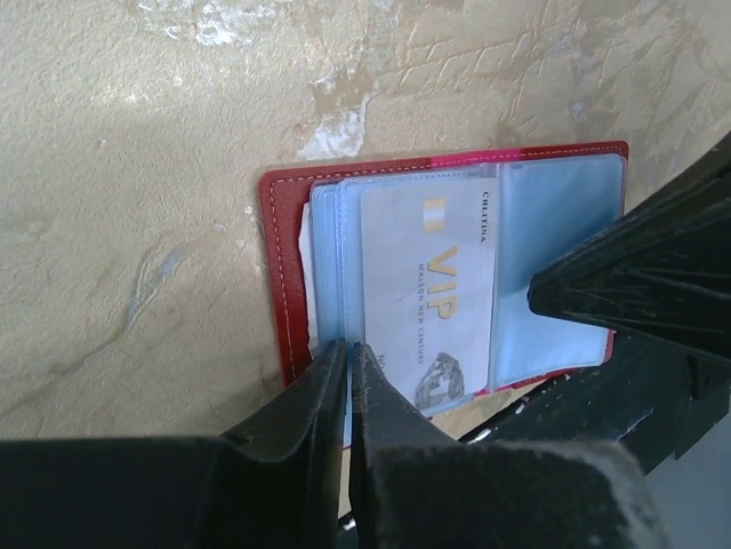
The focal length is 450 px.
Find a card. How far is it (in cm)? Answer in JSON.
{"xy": [430, 233], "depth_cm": 15.2}
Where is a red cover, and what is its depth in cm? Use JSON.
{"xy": [286, 189], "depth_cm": 13.4}
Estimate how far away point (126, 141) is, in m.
0.11
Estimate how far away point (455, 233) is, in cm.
15.7
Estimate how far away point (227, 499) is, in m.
0.04
